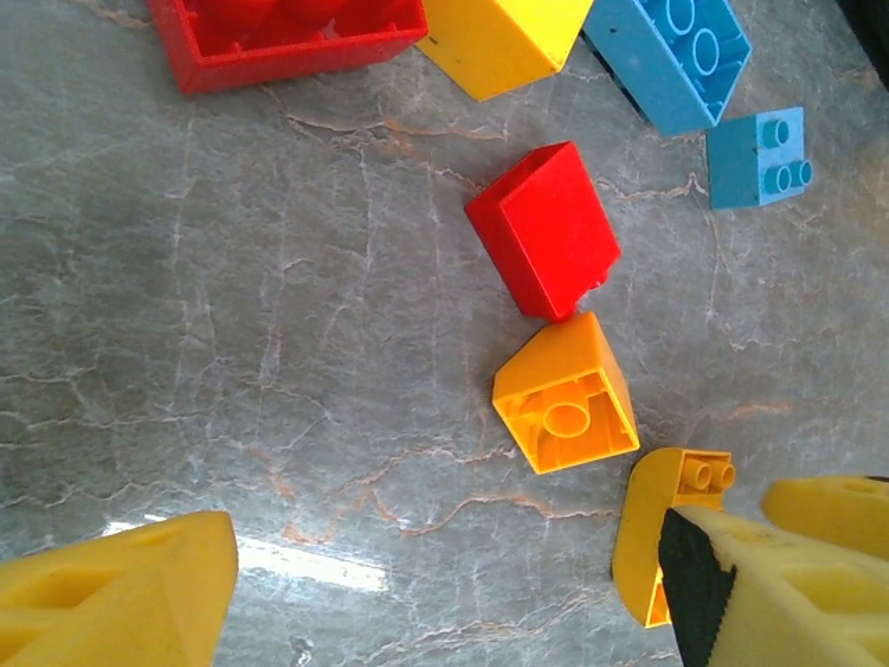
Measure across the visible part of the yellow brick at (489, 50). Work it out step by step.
Actual size ≈ 3.6 cm
Edges: (422, 50), (570, 50)
Size in pixels = 570 − 422 = 148 px
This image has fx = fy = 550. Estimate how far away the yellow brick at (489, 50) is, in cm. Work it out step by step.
Depth = focal length × actual size / size in pixels = 550 × 3.6 / 148 = 13.4 cm
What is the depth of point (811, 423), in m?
0.278
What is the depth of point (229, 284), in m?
0.119
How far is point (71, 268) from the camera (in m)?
0.104
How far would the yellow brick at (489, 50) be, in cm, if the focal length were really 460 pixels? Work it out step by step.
Depth = focal length × actual size / size in pixels = 460 × 3.6 / 148 = 11.2 cm
